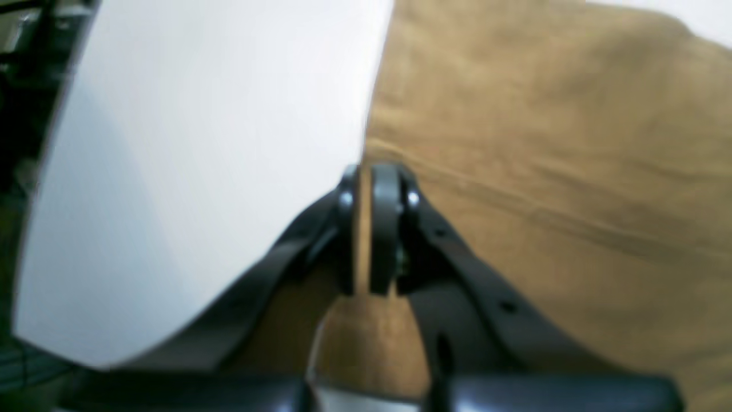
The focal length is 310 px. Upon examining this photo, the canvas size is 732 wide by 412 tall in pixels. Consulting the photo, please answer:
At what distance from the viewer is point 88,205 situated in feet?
0.724

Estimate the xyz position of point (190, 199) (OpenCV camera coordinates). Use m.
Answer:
(-0.122, -0.006, 0.209)

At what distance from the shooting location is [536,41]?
186 millimetres

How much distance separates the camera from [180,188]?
8.30 inches

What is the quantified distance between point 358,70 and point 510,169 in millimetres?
114

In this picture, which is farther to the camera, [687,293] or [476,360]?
[687,293]

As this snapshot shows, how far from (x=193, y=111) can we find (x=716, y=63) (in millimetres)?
324

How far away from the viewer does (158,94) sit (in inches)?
8.79

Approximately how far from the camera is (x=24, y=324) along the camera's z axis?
0.217 meters

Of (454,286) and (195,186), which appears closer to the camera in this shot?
(454,286)

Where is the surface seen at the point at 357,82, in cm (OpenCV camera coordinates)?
(-0.9, -8.2, 20.1)

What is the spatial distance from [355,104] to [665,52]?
0.182 m

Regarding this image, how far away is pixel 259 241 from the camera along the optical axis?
0.197 m

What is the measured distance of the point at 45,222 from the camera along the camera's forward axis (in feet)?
0.737

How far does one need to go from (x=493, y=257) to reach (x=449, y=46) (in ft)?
0.430

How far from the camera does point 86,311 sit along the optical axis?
21.1cm

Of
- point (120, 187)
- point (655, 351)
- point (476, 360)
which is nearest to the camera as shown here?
point (476, 360)

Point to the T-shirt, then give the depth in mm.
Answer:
(543, 171), 176 mm
